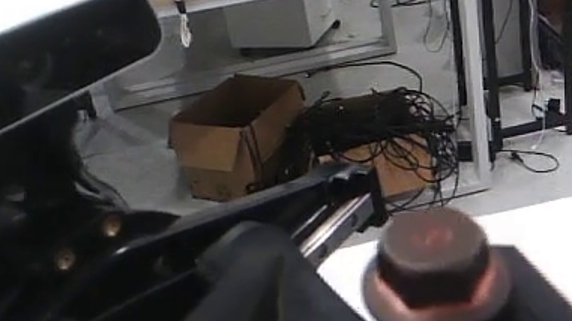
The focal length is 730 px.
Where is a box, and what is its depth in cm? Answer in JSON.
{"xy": [228, 135], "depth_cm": 206.4}
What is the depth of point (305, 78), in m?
2.909
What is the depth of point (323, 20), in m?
3.228
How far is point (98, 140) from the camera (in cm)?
269.2
